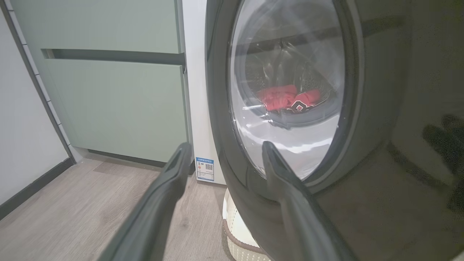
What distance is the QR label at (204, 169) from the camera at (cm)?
70.2
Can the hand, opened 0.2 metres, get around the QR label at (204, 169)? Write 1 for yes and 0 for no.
1
